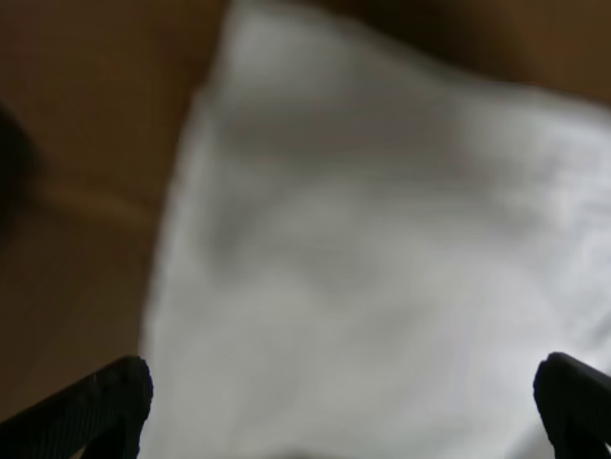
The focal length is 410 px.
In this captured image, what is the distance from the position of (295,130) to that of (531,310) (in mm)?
135

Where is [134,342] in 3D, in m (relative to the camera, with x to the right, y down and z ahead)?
(-0.075, 0.050, 0.189)

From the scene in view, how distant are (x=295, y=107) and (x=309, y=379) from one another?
0.12 meters

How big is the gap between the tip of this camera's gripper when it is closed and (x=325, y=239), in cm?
9.5

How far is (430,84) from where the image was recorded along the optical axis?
0.18 meters

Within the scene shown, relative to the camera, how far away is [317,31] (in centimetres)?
18.4

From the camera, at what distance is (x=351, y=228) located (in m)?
0.18

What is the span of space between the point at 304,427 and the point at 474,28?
19.6cm

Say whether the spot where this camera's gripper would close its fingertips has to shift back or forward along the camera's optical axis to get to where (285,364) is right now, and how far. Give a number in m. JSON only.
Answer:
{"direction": "forward", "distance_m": 0.092}

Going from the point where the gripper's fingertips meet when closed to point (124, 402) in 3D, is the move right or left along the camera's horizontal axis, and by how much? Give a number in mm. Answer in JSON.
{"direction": "left", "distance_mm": 45}

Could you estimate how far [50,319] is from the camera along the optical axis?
190 mm

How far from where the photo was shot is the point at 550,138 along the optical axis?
18.0 centimetres

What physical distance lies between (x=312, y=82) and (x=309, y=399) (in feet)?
0.47

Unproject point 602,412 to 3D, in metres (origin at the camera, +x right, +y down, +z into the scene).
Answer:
(0.053, 0.033, 0.068)

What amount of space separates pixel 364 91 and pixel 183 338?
5.36 inches

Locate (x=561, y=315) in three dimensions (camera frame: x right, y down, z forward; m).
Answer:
(0.119, 0.040, 0.181)

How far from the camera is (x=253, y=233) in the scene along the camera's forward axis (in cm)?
18.6

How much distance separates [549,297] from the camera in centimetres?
18.1

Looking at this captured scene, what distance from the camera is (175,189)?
18.7 cm

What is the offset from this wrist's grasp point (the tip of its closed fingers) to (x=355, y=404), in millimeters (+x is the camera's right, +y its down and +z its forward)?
(15, 45, 91)

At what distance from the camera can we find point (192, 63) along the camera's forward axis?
0.19 m

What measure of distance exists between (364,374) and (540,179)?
0.394 ft
